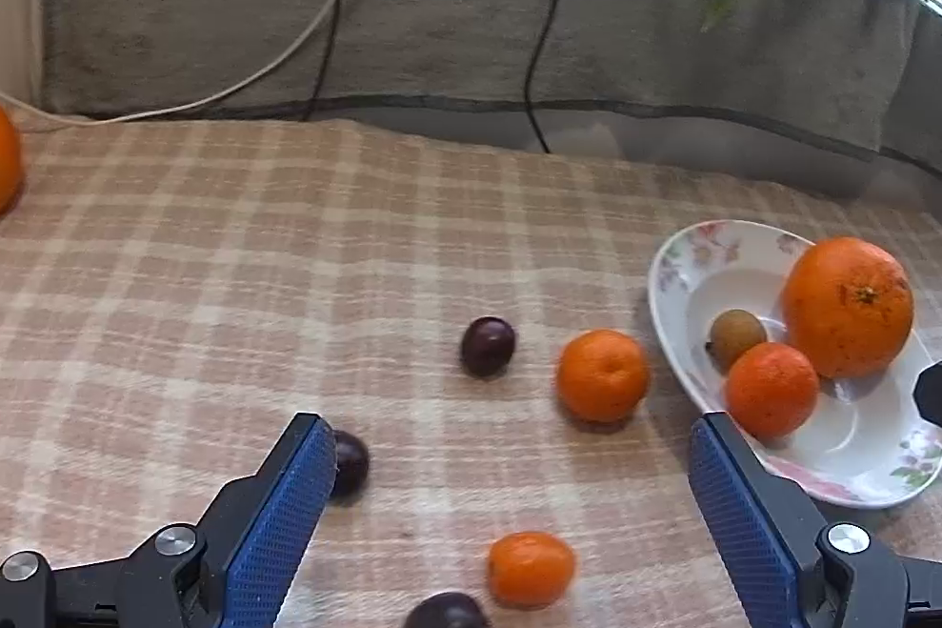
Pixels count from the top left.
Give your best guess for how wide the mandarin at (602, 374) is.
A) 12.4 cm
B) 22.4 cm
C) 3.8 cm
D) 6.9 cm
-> C
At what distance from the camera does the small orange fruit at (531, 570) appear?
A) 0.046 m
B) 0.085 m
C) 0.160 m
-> C
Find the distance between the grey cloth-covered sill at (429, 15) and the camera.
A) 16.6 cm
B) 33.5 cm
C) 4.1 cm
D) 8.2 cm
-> B
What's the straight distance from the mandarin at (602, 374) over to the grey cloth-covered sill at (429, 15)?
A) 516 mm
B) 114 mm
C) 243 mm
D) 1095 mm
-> C
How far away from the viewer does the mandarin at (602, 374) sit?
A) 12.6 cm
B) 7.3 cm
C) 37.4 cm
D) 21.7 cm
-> D
